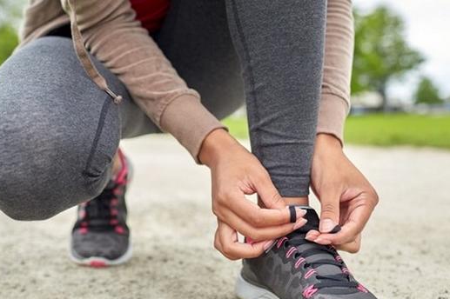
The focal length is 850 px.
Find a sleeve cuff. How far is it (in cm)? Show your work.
Position in the image: (189, 122)
Endpoints: (172, 99), (200, 163)
Span in the image = √((200 − 172)² + (163 − 99)²) = 70 px
Actual span ≈ 8.0 cm
Depth = focal length × actual span / span in the image = 850 × 8.0 / 70 = 97.1 cm
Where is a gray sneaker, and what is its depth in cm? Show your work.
Position in the image: (104, 224)
Endpoints: (90, 266), (125, 156)
Span in the image = √((125 − 90)² + (266 − 156)²) = 115 px
Actual span ≈ 17.2 cm
Depth = focal length × actual span / span in the image = 850 × 17.2 / 115 = 127.1 cm
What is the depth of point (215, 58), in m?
1.20
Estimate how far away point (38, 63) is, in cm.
98.4
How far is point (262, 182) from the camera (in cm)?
90.4
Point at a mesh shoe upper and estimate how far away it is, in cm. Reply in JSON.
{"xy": [319, 292], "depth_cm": 90.3}
